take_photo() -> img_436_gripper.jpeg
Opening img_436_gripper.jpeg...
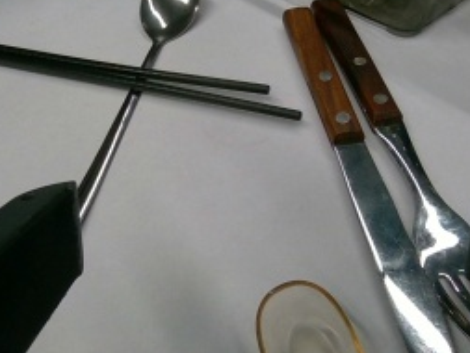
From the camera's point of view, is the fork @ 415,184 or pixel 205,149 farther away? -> pixel 205,149
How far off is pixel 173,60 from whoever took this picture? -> 218 millimeters
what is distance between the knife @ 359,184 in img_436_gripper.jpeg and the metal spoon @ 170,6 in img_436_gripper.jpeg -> 155 millimeters
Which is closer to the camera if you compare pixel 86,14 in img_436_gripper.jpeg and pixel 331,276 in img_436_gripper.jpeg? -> pixel 331,276 in img_436_gripper.jpeg
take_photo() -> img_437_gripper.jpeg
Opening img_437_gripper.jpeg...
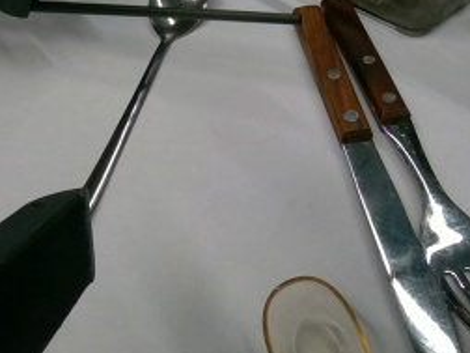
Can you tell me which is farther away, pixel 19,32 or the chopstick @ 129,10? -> pixel 19,32
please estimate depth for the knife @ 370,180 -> 151 millimeters
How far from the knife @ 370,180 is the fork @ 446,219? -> 29 millimeters
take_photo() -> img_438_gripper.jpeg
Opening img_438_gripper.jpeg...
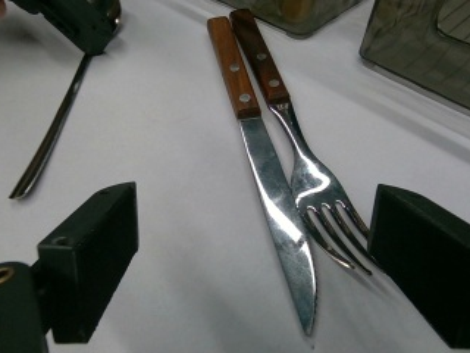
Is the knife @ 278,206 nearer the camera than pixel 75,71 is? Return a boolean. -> true
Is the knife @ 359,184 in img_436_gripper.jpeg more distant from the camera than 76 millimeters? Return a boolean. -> true
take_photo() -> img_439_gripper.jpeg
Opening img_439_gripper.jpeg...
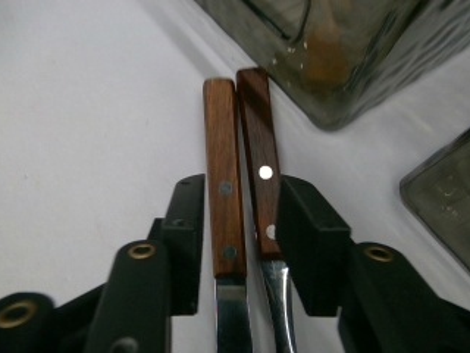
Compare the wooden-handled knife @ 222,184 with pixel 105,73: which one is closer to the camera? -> the wooden-handled knife @ 222,184
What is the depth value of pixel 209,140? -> 147 millimeters
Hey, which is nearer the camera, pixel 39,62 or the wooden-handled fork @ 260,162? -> the wooden-handled fork @ 260,162
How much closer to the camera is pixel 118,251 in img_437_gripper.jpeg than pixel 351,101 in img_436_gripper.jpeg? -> 31 millimeters
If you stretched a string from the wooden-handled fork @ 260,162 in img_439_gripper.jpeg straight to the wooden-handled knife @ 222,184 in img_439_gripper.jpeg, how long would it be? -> 20 millimeters
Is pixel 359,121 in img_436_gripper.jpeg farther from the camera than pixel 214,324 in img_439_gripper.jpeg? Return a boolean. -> true
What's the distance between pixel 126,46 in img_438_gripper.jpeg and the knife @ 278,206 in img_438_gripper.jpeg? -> 167 millimeters
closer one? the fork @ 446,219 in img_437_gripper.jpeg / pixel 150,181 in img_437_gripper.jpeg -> the fork @ 446,219 in img_437_gripper.jpeg
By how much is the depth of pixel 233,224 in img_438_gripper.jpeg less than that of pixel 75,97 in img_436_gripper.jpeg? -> 71 millimeters
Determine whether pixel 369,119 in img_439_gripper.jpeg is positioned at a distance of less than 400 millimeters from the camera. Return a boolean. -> true
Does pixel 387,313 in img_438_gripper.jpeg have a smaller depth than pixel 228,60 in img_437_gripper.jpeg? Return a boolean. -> true
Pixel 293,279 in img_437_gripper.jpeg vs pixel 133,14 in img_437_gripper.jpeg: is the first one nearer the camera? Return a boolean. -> true
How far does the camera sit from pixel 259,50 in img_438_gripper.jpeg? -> 196 millimeters
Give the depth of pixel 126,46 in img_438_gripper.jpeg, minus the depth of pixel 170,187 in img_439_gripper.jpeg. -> 80 millimeters
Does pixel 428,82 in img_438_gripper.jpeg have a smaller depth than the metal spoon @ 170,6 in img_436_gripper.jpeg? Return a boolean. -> true
